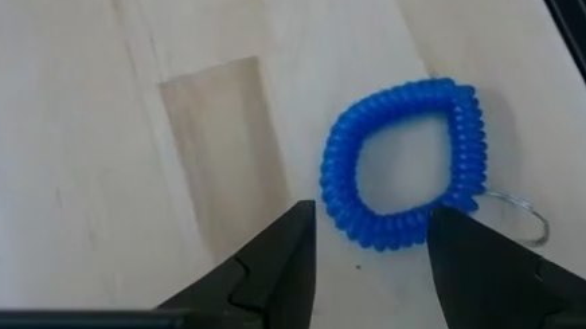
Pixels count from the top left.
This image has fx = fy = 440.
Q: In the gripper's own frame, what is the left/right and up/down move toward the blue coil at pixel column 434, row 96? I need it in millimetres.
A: right 20; up 27
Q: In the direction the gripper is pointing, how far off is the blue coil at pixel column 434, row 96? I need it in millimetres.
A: 32
